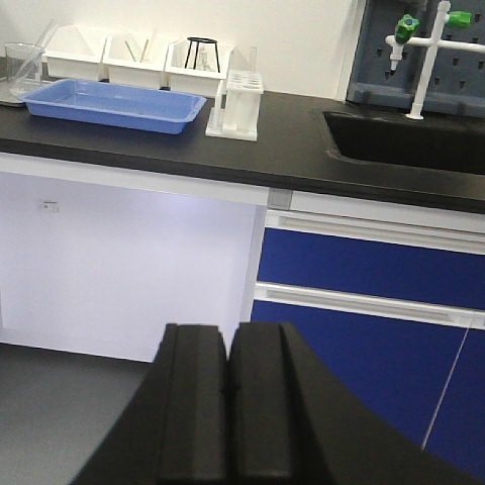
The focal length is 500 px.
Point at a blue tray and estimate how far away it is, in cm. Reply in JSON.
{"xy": [92, 93], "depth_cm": 112.4}
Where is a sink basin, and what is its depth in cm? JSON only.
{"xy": [413, 143], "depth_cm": 127.3}
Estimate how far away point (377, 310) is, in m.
0.900
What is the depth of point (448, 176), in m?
0.868
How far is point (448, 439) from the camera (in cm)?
101.4
